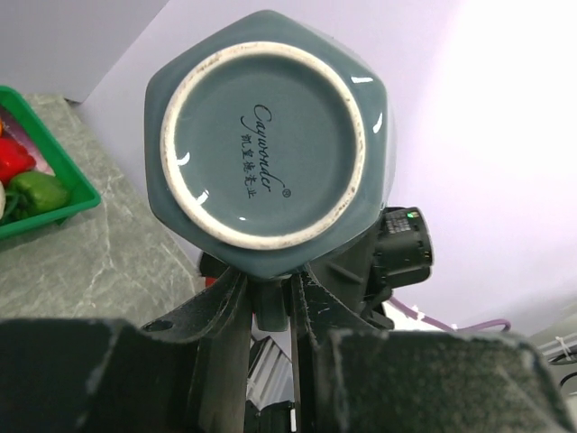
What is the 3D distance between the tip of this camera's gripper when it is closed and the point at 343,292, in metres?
0.086

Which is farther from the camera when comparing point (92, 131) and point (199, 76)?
point (92, 131)

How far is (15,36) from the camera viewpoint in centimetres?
56.7

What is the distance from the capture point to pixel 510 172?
0.638m

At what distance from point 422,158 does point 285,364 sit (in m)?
0.578

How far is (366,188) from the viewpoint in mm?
81

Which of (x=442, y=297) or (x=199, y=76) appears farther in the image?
(x=442, y=297)

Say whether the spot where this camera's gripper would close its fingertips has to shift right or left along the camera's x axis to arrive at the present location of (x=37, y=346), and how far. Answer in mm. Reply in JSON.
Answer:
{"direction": "left", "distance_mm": 18}

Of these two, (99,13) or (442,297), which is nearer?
(99,13)

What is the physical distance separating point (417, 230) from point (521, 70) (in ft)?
1.574

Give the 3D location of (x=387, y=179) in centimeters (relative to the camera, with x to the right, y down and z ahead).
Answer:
(2.4, -0.9, 8.6)

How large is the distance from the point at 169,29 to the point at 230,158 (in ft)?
2.539

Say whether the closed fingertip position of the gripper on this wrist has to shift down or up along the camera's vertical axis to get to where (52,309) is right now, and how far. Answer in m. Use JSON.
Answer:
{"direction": "down", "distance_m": 0.114}

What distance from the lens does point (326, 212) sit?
0.267ft

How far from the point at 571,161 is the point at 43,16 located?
917 mm

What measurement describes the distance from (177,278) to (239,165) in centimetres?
71.1

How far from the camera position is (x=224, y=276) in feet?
0.366

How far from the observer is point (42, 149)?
60.1 centimetres

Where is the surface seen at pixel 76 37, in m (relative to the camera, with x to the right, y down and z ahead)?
(-0.388, -0.333, 0.640)

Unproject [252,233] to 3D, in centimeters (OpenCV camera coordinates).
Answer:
(-0.8, 0.3, 8.3)

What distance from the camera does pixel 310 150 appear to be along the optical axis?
8.0 cm

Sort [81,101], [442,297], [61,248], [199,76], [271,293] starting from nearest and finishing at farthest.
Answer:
[199,76] < [271,293] < [61,248] < [442,297] < [81,101]

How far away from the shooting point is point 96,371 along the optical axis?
0.103 feet

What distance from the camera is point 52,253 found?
0.554 metres

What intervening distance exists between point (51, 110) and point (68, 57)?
0.121m

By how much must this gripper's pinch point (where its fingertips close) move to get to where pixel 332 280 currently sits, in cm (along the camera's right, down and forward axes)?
(3.3, 2.0, 6.5)

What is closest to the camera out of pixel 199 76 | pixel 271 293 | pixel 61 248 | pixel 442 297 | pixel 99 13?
pixel 199 76
